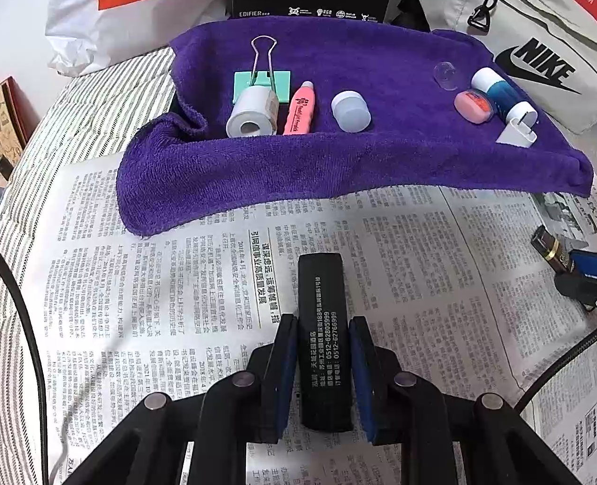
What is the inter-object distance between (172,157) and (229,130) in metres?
0.05

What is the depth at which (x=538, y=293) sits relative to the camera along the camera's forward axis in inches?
5.38

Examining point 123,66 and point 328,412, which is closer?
point 328,412

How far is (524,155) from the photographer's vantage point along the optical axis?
0.495ft

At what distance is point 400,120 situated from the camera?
19.8 cm

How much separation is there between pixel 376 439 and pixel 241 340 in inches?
2.95

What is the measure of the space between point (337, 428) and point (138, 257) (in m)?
0.13

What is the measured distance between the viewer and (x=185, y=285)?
0.434 ft

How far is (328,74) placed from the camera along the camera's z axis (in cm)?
22.3

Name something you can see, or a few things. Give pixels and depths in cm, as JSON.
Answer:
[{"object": "hard black lighter", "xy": [324, 338], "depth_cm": 11.2}]

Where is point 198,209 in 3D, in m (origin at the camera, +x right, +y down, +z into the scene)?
(-0.053, -0.018, 0.146)

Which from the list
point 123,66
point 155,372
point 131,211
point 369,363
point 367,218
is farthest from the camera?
point 123,66

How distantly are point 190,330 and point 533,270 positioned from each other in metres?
0.21

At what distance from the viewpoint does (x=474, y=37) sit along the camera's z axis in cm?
24.7

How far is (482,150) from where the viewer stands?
14.6 cm

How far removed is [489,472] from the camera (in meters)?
0.04

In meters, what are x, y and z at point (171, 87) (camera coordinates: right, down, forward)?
(-0.118, -0.141, 0.219)

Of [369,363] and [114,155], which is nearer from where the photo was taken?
[369,363]
